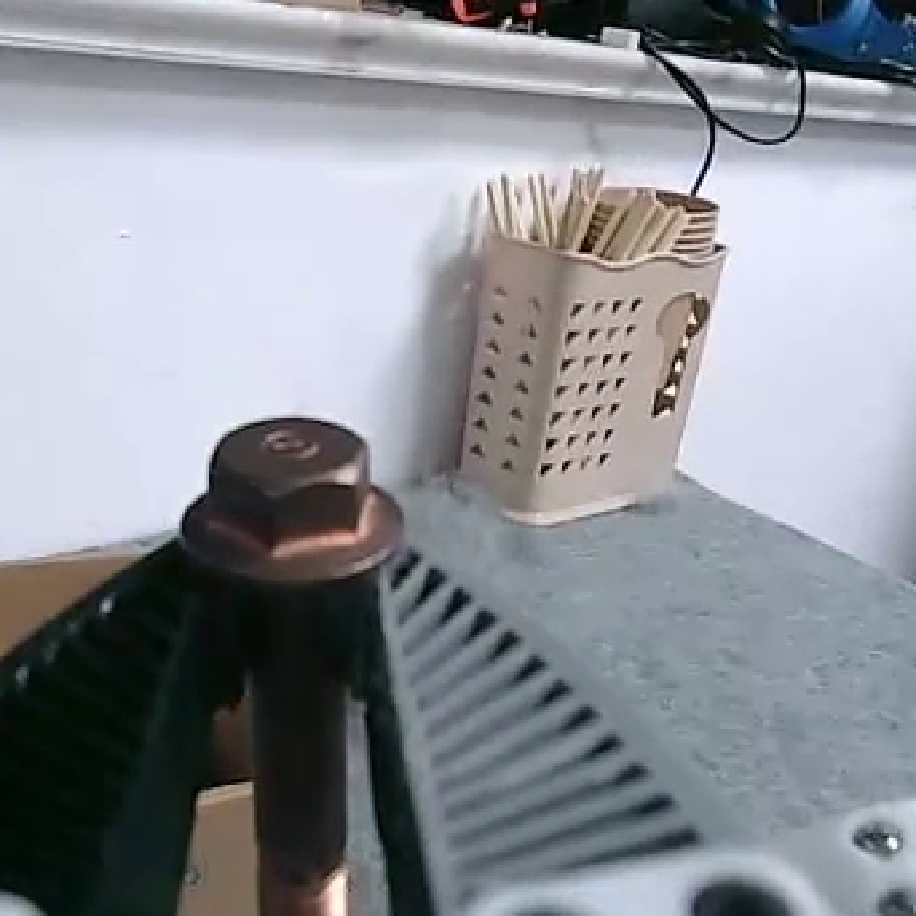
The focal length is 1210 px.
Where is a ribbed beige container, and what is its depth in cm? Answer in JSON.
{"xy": [590, 344], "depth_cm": 62.5}
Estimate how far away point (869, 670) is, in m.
0.555
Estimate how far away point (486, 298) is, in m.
0.661
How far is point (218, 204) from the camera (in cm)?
55.8
